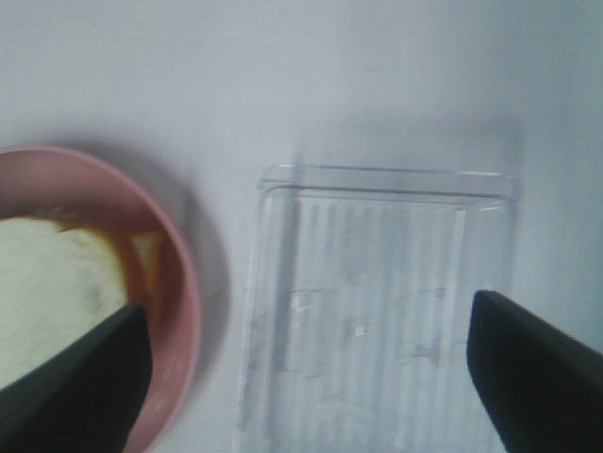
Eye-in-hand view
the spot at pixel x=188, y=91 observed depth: 300 millimeters.
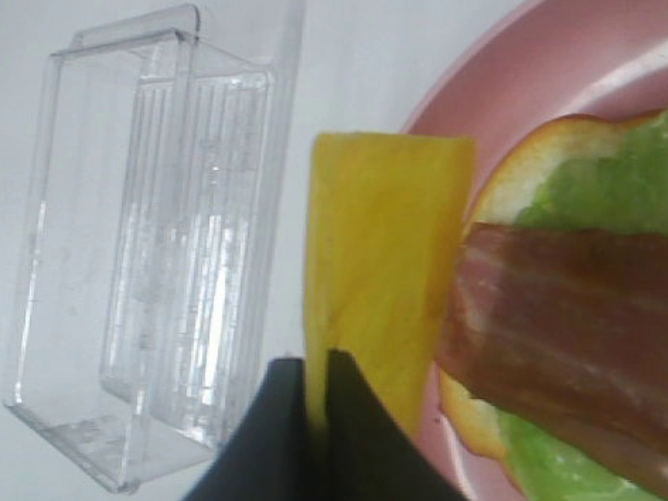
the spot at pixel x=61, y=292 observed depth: 422 millimeters.
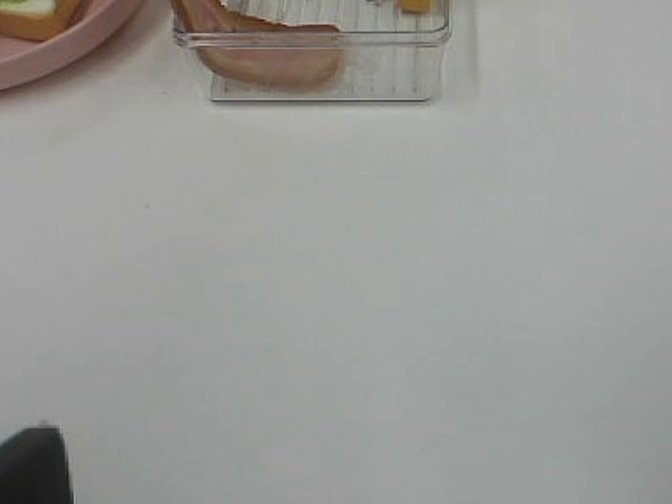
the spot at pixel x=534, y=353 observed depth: 350 millimeters.
